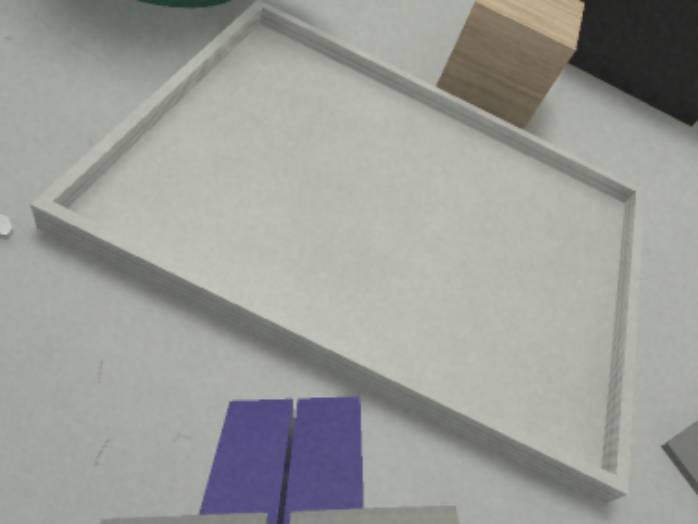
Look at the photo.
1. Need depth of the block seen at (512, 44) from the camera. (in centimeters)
23.0
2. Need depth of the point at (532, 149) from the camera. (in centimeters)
24.1
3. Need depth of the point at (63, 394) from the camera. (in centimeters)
14.0
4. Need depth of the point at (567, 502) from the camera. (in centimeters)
15.8
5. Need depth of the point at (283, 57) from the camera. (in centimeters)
23.8
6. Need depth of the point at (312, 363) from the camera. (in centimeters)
16.3
